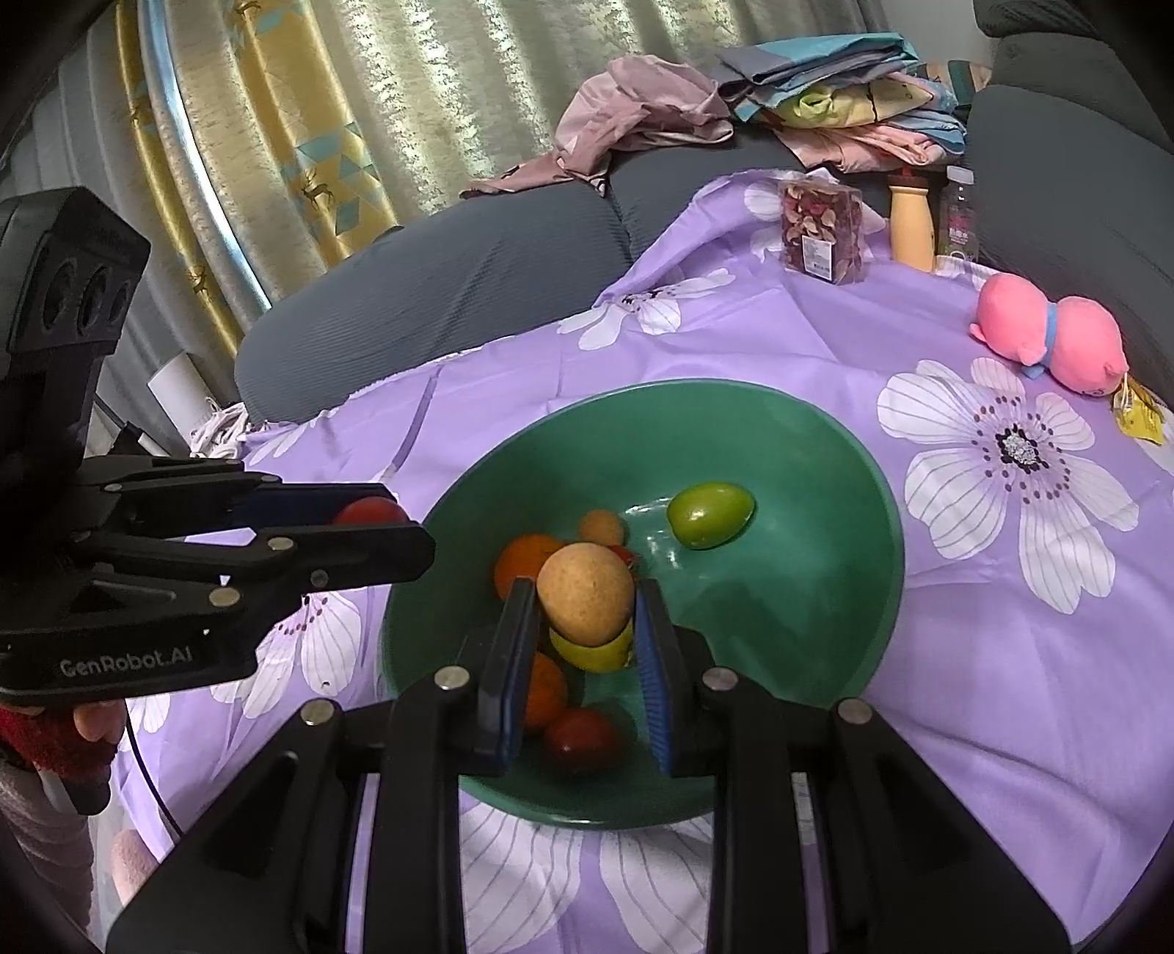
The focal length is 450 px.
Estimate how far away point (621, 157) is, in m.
0.515
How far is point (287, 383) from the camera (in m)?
0.657
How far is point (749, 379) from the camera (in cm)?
30.7
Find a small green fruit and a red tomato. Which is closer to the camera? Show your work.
Small green fruit: at (706, 514), depth ≈ 22.1 cm
Red tomato: at (373, 508), depth ≈ 13.1 cm
Comparison: 13.1 < 22.1
Answer: red tomato
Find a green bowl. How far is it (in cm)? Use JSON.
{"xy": [797, 604], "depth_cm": 18.5}
